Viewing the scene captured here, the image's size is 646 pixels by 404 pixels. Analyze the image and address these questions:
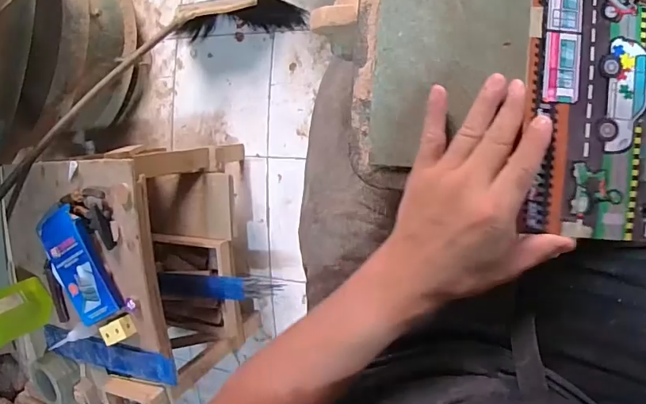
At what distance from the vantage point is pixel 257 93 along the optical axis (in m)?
1.168

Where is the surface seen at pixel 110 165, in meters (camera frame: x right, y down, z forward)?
(-0.350, -0.051, 0.736)

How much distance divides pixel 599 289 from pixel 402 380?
8.23 inches

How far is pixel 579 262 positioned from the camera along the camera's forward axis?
419 millimetres

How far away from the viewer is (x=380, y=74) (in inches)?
15.29

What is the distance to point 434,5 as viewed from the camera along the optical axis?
1.202ft

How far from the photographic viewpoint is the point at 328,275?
0.517 metres

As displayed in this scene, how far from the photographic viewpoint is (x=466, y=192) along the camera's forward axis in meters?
0.322

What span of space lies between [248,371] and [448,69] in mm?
293

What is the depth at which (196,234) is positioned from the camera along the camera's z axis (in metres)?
1.097

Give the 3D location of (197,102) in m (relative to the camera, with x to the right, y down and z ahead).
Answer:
(-0.340, -0.244, 1.239)

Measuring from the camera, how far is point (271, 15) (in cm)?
112.9

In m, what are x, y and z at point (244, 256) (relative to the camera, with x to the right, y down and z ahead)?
(-0.209, 0.139, 1.258)

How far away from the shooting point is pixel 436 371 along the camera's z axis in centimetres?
42.7
